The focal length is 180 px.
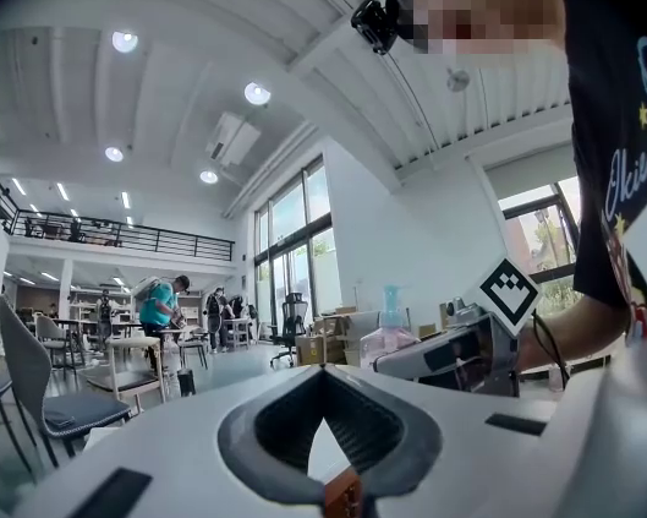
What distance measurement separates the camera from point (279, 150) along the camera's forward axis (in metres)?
4.202

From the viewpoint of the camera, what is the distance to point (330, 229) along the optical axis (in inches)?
145.72

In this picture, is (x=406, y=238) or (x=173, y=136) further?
(x=173, y=136)

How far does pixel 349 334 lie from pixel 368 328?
0.318 meters

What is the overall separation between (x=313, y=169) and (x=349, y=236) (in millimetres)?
2398

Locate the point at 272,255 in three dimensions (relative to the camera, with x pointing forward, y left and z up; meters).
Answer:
(4.888, 1.382, 0.110)

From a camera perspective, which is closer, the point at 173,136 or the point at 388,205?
the point at 388,205

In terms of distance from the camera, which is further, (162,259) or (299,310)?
(162,259)

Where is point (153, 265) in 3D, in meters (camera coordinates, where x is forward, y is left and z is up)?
(4.078, 4.741, -0.073)

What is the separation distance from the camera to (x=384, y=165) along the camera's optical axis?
6.804 ft

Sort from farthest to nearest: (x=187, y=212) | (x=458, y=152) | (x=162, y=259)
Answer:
(x=187, y=212)
(x=162, y=259)
(x=458, y=152)

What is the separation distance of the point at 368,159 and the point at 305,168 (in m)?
3.044

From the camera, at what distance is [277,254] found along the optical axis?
4.763 meters

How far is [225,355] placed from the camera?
3.129 m

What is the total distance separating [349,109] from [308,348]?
8.942ft

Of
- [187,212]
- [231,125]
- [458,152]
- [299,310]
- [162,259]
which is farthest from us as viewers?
[187,212]

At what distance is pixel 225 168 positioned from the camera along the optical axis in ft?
16.192

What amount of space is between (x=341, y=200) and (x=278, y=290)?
2.734 meters

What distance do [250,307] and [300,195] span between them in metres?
3.267

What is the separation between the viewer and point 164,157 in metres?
4.279

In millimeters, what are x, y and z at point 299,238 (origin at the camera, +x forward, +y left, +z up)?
(4233, 560, 484)

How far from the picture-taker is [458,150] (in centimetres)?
188.0

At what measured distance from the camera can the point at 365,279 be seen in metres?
2.681
